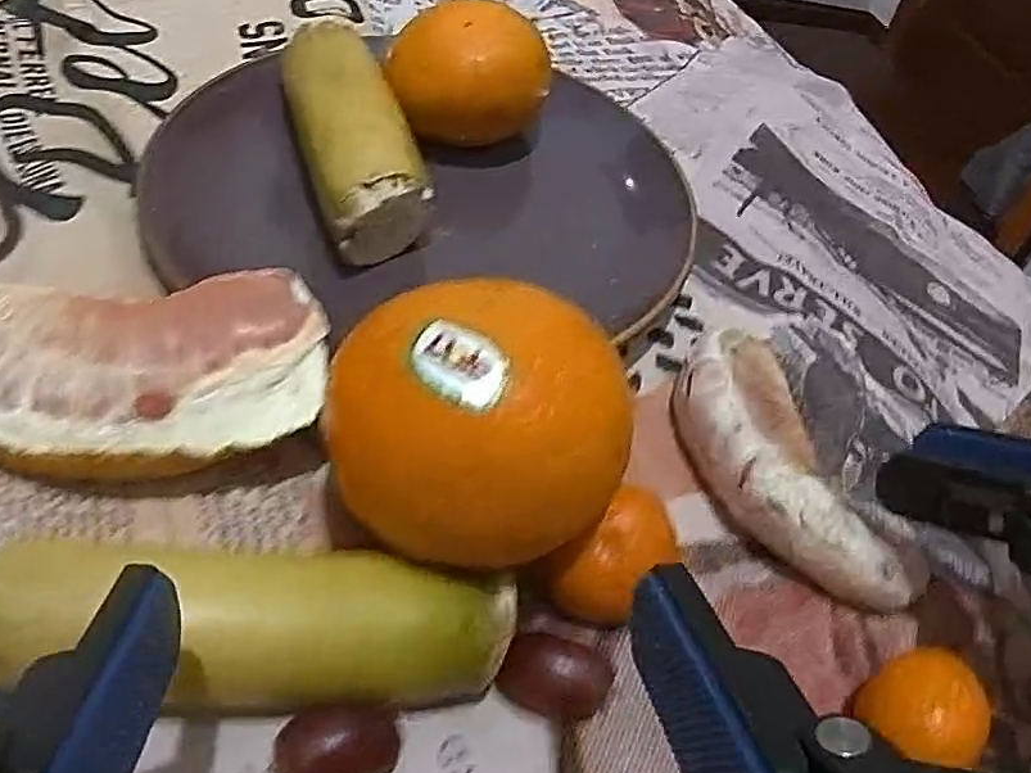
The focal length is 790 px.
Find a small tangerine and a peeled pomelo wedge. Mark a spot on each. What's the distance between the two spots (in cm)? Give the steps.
Small tangerine: pixel (610, 555), depth ≈ 17.3 cm
Peeled pomelo wedge: pixel (126, 388), depth ≈ 18.5 cm
Offset across the image ≈ 12.1 cm
Depth offset = 18.5 - 17.3 = 1.2 cm
Straight-line distance = √(offset across the image² + depth offset²) = √(12.1² + 1.2²) = 12.2 cm
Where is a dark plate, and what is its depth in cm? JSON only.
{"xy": [537, 215], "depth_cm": 28.1}
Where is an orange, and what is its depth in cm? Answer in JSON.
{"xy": [469, 71], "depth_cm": 27.3}
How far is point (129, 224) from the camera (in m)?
0.251
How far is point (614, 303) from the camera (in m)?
0.243
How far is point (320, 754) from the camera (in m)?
0.145
